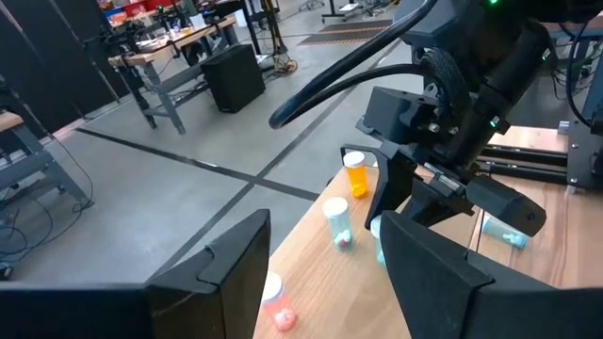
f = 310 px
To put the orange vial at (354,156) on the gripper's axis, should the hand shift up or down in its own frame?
down
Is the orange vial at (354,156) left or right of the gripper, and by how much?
right 5.4 cm
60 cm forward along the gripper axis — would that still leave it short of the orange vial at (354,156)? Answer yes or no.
no
